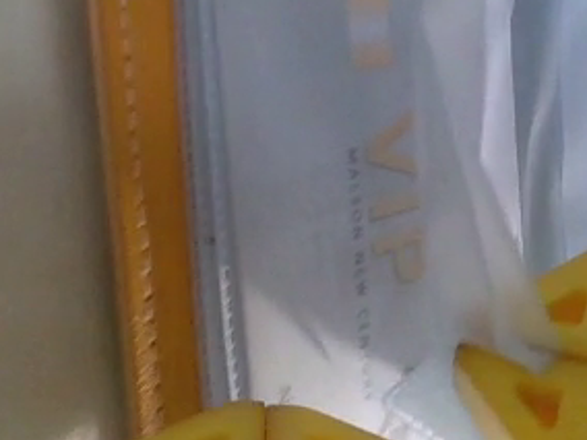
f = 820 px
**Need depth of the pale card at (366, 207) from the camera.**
Maybe 0.12 m.

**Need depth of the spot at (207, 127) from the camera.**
Maybe 0.11 m.

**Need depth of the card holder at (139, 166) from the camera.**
Maybe 0.10 m.

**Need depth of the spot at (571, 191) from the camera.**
Maybe 0.15 m.

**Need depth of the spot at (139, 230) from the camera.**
Maybe 0.10 m.

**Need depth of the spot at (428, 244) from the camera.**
Maybe 0.13 m.

